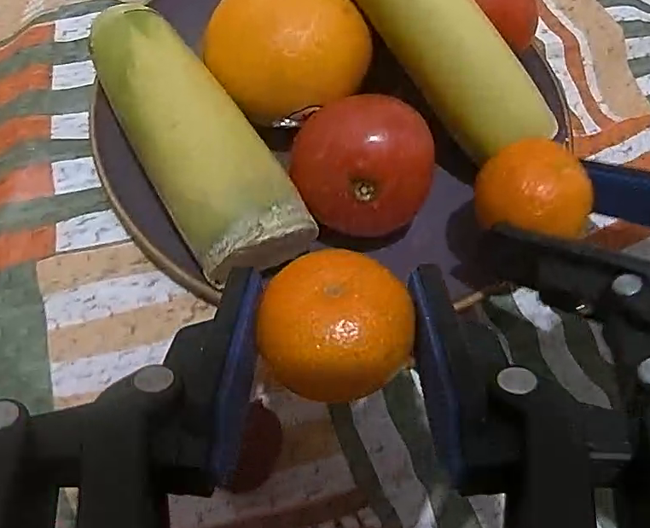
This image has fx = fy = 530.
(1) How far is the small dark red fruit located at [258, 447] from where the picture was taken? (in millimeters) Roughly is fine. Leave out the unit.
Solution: 150
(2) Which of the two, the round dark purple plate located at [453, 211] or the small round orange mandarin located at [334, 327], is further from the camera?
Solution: round dark purple plate
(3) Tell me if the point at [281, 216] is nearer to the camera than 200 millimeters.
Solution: Yes
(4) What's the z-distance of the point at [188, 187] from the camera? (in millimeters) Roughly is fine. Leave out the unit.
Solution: 145
